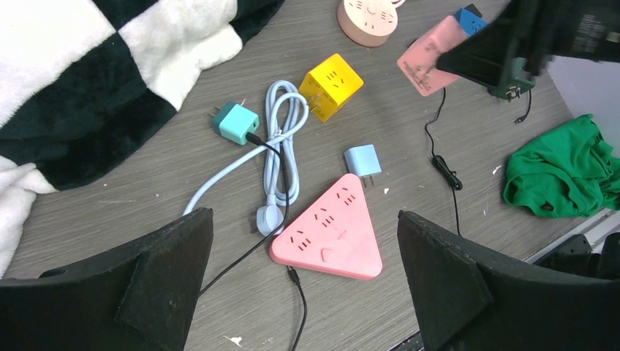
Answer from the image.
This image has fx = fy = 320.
Prompt: Does the end effector need a leftward or rightward shift to align with the teal adapter seen at (x=235, y=121)?
(1) right (2) left
Response: (2)

Prompt: How far is the pink triangular power strip beyond where the jaws currently end, along the gripper axis?
(1) 0.100 m (2) 0.180 m
Response: (1)

Prompt: Is the teal adapter seen at (x=235, y=121) still farther away than 0.5 m along the line the tool tip is pointing?
(1) No (2) Yes
Response: (1)

